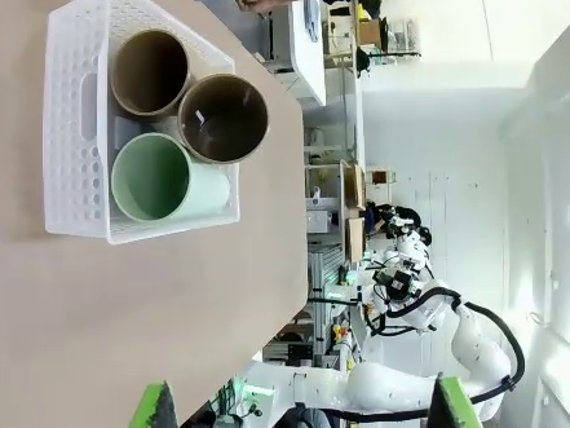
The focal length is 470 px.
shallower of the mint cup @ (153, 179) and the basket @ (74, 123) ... The basket.
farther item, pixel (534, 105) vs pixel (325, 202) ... Pixel (534, 105).
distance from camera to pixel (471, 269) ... 5.21 m.
